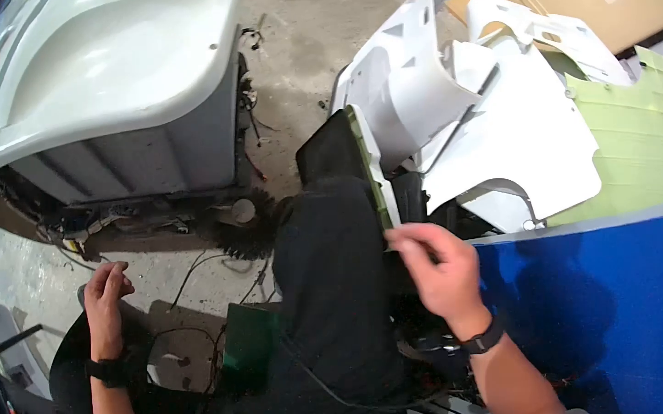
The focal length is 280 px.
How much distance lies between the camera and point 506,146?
42.4cm

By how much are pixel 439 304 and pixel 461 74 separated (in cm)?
50.3

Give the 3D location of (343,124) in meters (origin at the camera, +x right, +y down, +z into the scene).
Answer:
(0.025, -0.194, 0.650)

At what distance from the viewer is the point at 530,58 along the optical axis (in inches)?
15.69

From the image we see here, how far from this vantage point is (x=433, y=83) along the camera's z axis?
444 mm

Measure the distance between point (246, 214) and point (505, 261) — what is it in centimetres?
58.5

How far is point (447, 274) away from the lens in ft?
0.835

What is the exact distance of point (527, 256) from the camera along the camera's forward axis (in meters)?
0.408

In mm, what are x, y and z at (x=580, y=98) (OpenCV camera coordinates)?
(412, -195, 317)

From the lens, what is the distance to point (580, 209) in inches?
14.66

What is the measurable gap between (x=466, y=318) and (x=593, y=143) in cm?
34.4

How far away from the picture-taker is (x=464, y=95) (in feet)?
1.439

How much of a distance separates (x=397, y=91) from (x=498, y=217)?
1.160 feet

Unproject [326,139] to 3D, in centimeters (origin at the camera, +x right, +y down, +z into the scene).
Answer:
(-1.4, -16.9, 69.7)

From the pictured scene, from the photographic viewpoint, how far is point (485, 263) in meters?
0.528

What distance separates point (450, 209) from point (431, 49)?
34.3 centimetres

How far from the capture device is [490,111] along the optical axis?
0.469 metres
